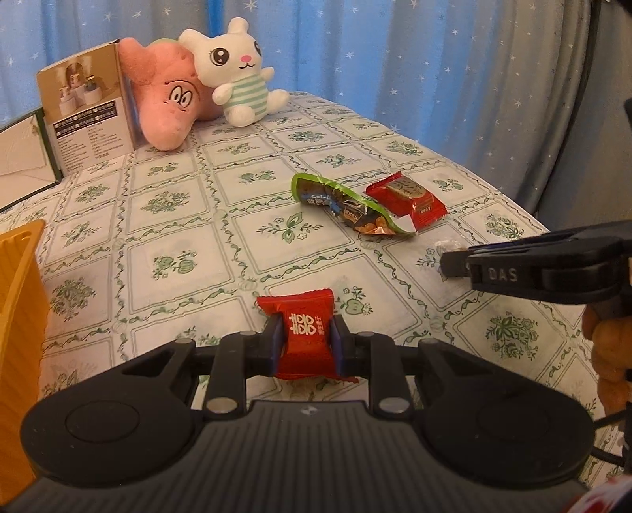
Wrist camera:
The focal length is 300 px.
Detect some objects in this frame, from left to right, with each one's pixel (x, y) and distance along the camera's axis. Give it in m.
brown cardboard box: [85, 102], 0.297 m
pink starfish plush toy: [169, 96], 0.364 m
white bunny plush toy: [230, 63], 0.355 m
green snack wrapper: [365, 215], 0.235 m

